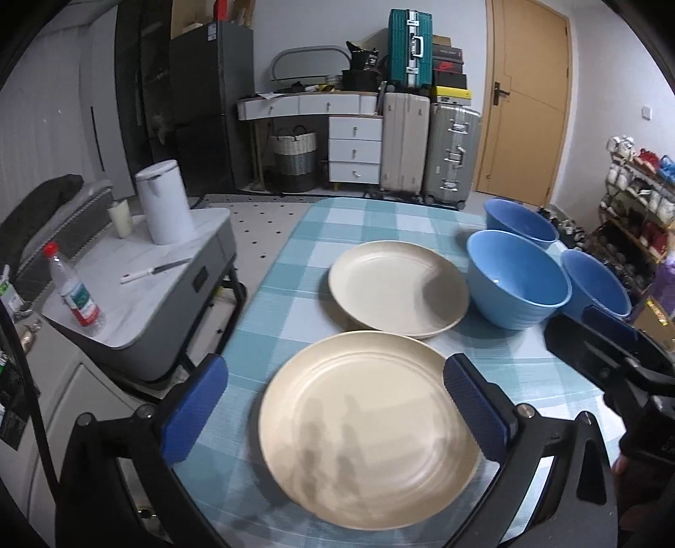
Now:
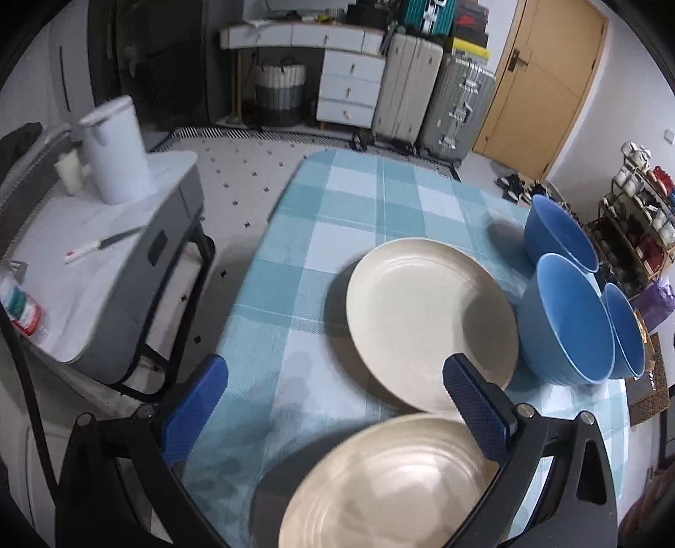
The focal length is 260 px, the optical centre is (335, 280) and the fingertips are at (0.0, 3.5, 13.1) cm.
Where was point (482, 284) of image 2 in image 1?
[442, 268]
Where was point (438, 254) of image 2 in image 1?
[402, 250]
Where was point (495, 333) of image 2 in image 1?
[450, 297]
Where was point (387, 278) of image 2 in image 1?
[361, 267]
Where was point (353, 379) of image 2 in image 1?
[336, 323]
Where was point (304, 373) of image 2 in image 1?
[302, 320]
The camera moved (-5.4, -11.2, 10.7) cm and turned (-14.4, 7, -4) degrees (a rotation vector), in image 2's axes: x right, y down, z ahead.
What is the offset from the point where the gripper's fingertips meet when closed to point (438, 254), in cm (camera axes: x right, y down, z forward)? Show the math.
Match in image 1: (402, 250)
Lens distortion: small
Corrected for the turn = (402, 250) rotated by (14.4, -7, 4) degrees = (376, 186)
Parallax in y = 186 − 254 = -68 px
Pixels from centre = 186 − 280 = -94 px
Depth = (focal length × move down − pixels from centre × move ahead) / parallax = (260 × (-11.2) − (-94) × 10.7) / (-68) = (-2912 − (-1005.8)) / (-68) = -1906.2 / (-68) = 28.0 cm
Right of the camera ≈ 11.8 cm
Down from the camera ≈ -3.0 cm
From the fingertips = (right, down, depth) − fingertips = (11.8, -3.0, 28.0) − (0.0, 3.5, 13.1) = (11.8, -6.5, 14.9) cm
Is that point where the fingertips would close? no
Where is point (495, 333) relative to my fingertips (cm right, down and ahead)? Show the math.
Match in image 1: (450, 297)
Lens distortion: too large to triangulate
Depth by eye ≈ 24.3 cm
Right of the camera ≈ 17.7 cm
Down from the camera ≈ 5.8 cm
From the fingertips = (right, down, depth) − fingertips = (17.7, 5.8, 24.3) − (0.0, 3.5, 13.1) = (17.7, 2.3, 11.2) cm
Is that point where the fingertips would close? no
